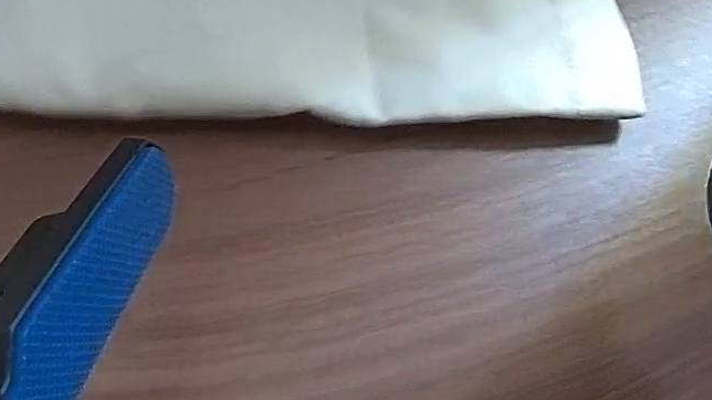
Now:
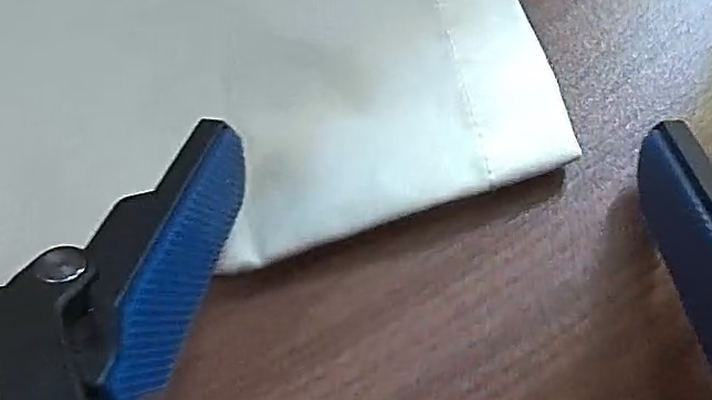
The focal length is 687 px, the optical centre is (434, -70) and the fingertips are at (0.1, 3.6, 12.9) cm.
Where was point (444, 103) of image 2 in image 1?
[553, 47]
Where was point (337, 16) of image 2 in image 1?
out of view
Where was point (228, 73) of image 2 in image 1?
out of view
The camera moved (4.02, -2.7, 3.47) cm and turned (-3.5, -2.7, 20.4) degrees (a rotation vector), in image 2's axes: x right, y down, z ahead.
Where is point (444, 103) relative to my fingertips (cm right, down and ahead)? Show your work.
Same point in image 1: (553, 47)
Lens distortion: small
Without the rotation = (553, 47) rotated by (3.5, 2.7, -20.4) degrees = (611, -48)
Disparity in x = 611 - 444 = 167 px
Pixels from centre = 611 - 434 = 177 px
Depth = (focal length * move right - pixels from centre * move ahead) / disparity = (687 * 4.02 - 177 * 3.47) / 167 = (2761.74 - 614.19) / 167 = 2147.55 / 167 = 12.9 cm
Right of the camera = (x - centre x) * depth / focal length = (444 - 434) * 12.9 / 687 = 0.2 cm
Down from the camera = (y - centre y) * depth / focal length = (103 - (-70)) * 12.9 / 687 = 3.2 cm
Offset = (right, down, depth) - fingertips = (0.2, 3.2, 12.9) - (0.1, 3.6, 12.9) = (0.1, -0.4, 0.0) cm
Is that point where the fingertips would close? yes
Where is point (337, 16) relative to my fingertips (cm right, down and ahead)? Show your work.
Same point in image 1: out of view, so can't triangulate
Depth ≈ 14.3 cm
Right of the camera = (x - centre x) * depth / focal length = (337 - 434) * 14.3 / 687 = -2.0 cm
Down from the camera = (y - centre y) * depth / focal length = (16 - (-70)) * 14.3 / 687 = 1.8 cm
Offset = (right, down, depth) - fingertips = (-2.0, 1.8, 14.3) - (0.1, 3.6, 12.9) = (-2.1, -1.8, 1.4) cm
Is that point where the fingertips would close? no
